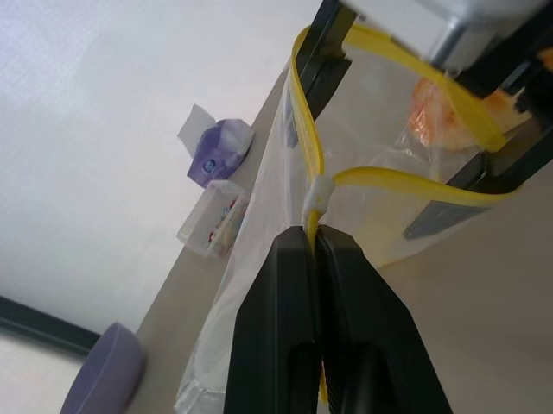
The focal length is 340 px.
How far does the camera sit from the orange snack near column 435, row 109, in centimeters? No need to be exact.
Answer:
Approx. 22 centimeters
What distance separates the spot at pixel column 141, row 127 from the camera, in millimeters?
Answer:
Approx. 773 millimeters
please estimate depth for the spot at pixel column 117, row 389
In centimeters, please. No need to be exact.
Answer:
Approx. 41 centimeters
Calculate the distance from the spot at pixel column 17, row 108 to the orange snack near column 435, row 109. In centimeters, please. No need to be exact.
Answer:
Approx. 79 centimeters
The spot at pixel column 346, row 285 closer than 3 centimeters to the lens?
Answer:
No
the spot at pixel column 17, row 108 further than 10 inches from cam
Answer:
Yes
